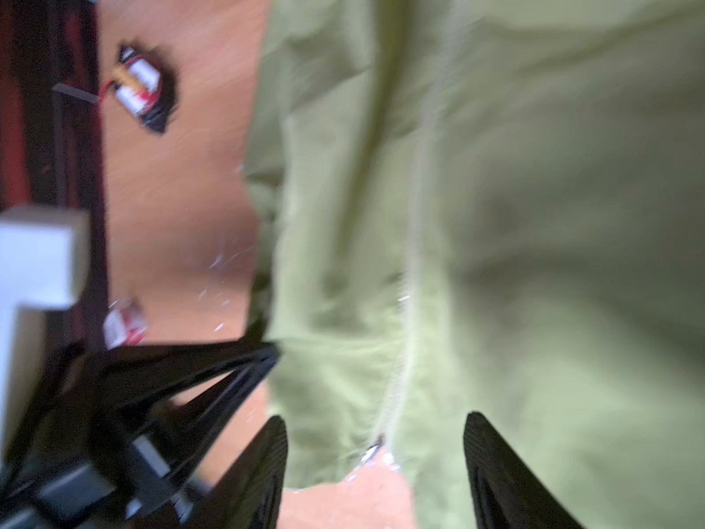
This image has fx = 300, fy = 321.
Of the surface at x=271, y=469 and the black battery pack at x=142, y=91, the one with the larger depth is the black battery pack at x=142, y=91.
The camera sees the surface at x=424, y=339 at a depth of 17.0 centimeters.
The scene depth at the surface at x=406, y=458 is 20.1 centimeters.
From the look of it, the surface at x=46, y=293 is 11.5 centimeters from the camera.
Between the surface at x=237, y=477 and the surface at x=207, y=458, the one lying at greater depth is the surface at x=207, y=458.
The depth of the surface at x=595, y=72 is 11.2 centimeters.
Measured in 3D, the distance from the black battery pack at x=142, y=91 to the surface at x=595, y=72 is 47.8 centimeters.
